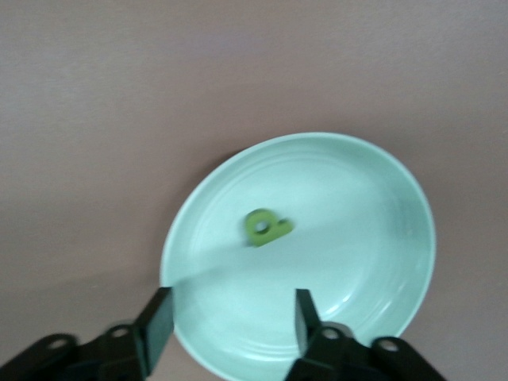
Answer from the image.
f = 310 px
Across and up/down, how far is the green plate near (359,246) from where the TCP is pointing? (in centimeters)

9.2 cm right, 0.8 cm up.

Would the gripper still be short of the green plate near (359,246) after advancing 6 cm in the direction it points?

Yep.

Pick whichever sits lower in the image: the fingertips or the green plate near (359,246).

The fingertips.

